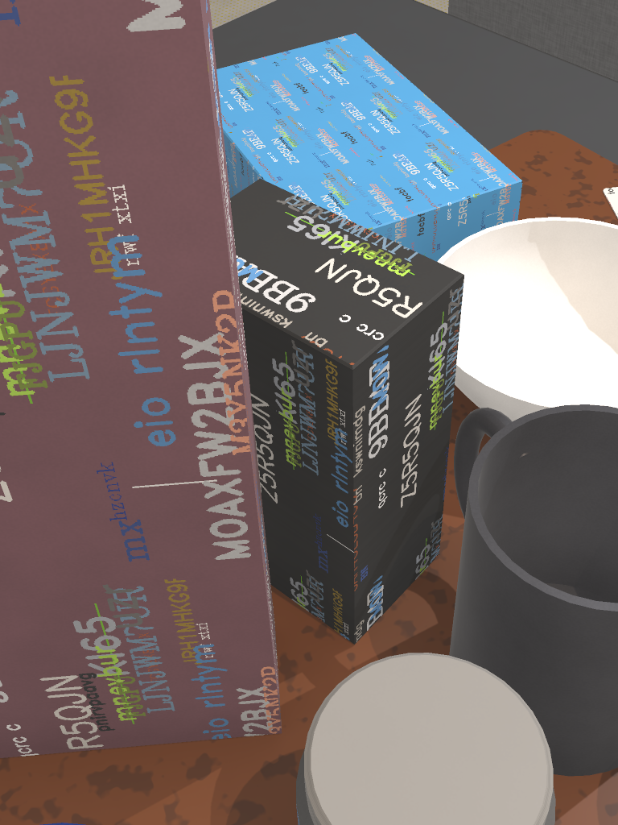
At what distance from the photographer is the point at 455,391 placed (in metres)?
0.532

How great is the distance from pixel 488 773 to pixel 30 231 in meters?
0.183

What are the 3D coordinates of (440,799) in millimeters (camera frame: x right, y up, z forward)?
(35, -103, 280)

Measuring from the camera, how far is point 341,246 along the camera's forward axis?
0.362m

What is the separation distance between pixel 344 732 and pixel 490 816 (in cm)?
4.5

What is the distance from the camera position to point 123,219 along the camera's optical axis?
232mm

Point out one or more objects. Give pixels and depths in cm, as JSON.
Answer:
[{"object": "box", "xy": [345, 402], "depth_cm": 33.3}]

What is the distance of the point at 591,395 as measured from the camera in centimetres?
52.1

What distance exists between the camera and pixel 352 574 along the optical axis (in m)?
0.397

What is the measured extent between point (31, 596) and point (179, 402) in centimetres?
9.8

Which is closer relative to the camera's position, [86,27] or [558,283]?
[86,27]

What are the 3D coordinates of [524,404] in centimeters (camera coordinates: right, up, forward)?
(9.4, 0.3, 45.7)

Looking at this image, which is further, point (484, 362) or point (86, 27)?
point (484, 362)

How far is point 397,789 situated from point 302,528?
0.447 feet

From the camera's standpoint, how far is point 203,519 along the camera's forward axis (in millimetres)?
308

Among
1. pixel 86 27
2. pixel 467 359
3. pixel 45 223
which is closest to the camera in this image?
pixel 86 27

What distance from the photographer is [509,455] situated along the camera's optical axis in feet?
1.229

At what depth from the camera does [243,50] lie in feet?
2.610
